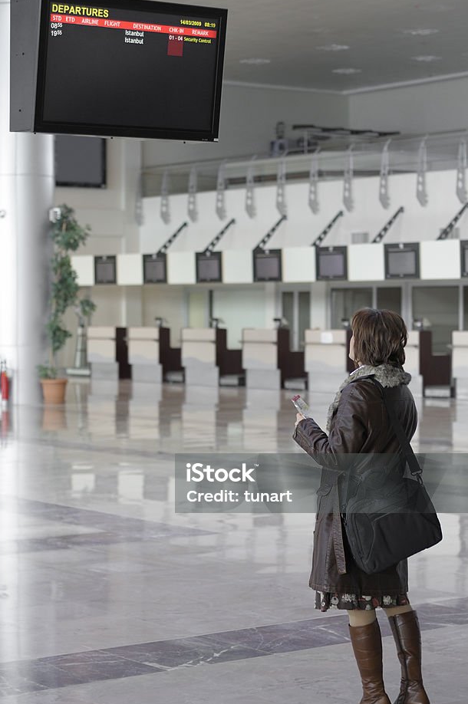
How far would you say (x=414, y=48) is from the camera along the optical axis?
23.7 meters

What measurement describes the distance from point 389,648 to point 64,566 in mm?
2297

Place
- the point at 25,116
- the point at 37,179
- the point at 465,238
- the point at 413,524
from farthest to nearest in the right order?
the point at 465,238, the point at 37,179, the point at 25,116, the point at 413,524

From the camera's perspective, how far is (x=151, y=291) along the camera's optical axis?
28.6 m

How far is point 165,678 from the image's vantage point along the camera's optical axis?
4.36 m

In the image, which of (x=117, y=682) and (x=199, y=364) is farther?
(x=199, y=364)

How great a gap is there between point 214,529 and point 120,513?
852 mm

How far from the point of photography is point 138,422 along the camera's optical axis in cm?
1510

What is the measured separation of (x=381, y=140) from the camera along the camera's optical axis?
22.2 metres

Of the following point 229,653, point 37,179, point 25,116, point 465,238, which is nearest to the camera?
point 229,653

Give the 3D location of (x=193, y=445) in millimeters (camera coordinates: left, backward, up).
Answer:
(404, -12366, -942)

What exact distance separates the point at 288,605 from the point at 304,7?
1632 centimetres

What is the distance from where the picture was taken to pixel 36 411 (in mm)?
16039

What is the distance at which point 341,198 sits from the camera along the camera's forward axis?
22.7m

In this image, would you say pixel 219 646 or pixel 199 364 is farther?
pixel 199 364

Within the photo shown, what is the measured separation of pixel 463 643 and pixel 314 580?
1.34m

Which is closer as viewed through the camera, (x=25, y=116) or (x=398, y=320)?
(x=398, y=320)

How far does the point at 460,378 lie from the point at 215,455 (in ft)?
28.9

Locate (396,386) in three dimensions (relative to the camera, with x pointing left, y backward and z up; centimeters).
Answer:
(-49, -370, -10)

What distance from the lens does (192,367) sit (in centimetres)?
2320

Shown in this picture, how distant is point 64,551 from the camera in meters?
6.91

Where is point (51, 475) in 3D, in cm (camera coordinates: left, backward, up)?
(150, -1015, -102)

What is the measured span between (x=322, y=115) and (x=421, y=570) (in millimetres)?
23413
